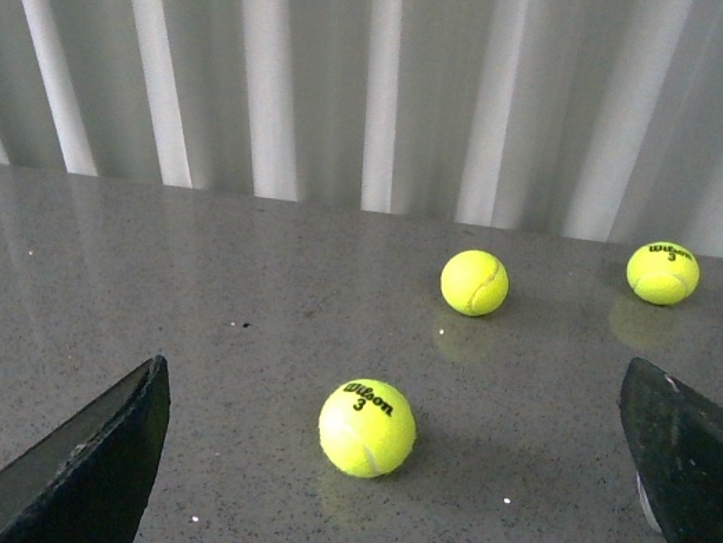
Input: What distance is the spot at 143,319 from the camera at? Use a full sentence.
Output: The z-distance from the camera to the spot at 143,319 is 524 millimetres.
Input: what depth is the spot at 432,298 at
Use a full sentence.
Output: Seen from the camera, the spot at 432,298 lies at a depth of 589 millimetres.
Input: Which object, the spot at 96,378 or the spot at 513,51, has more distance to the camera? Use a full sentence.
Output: Checking the spot at 96,378 against the spot at 513,51, the farther from the camera turns out to be the spot at 513,51.
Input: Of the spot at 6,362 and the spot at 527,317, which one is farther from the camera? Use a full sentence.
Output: Checking the spot at 527,317 against the spot at 6,362, the farther from the camera turns out to be the spot at 527,317.
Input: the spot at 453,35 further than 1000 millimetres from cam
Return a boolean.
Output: False
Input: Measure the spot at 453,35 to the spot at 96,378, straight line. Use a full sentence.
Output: A straight line from the spot at 453,35 to the spot at 96,378 would be 510 millimetres long.
